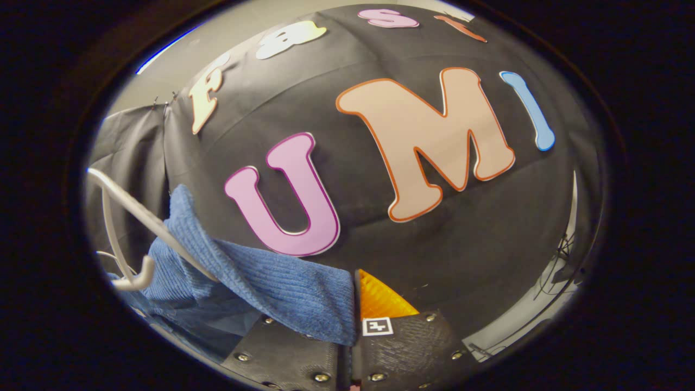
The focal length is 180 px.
The spot at pixel <351, 170> sits 13 inches from the camera.
For the spot at pixel <216, 180> versus the spot at pixel <376, 171>, the deeper object is the spot at pixel <216, 180>.
The distance between the lens and the spot at pixel <484, 127> is 10 inches.
The z-distance from the camera to the spot at pixel <306, 176> is 14 inches.
The image puts the spot at pixel <227, 94> at a depth of 13 inches.
The spot at pixel <237, 178> has a depth from the camera of 15 inches.
